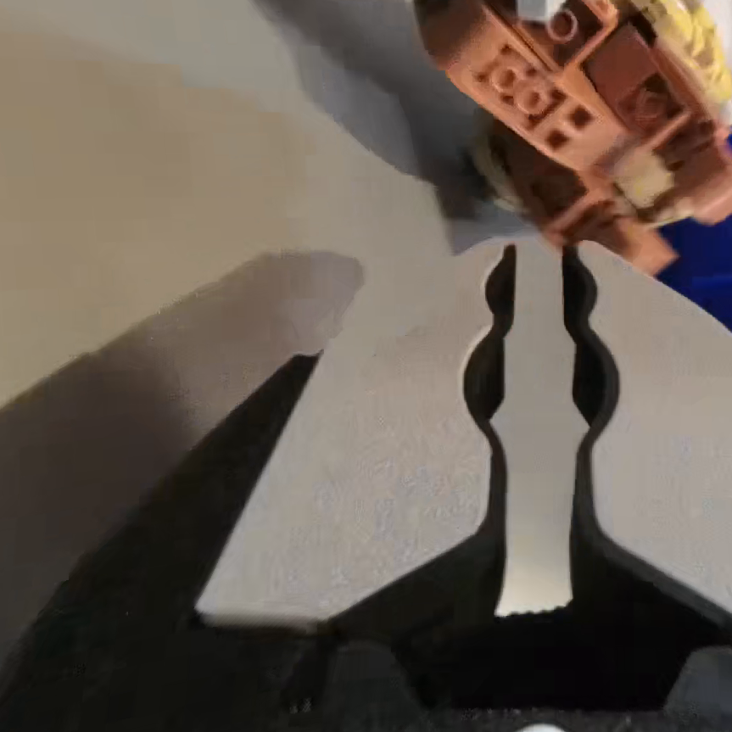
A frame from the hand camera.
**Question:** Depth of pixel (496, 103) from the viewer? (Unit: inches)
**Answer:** 5.7 in

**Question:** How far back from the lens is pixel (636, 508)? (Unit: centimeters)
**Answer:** 7.1 cm

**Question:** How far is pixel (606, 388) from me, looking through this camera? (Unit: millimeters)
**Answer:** 88 mm

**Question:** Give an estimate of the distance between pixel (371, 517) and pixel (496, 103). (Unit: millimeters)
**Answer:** 106 mm

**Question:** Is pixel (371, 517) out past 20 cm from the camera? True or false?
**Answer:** false

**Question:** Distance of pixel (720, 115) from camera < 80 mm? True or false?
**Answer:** false

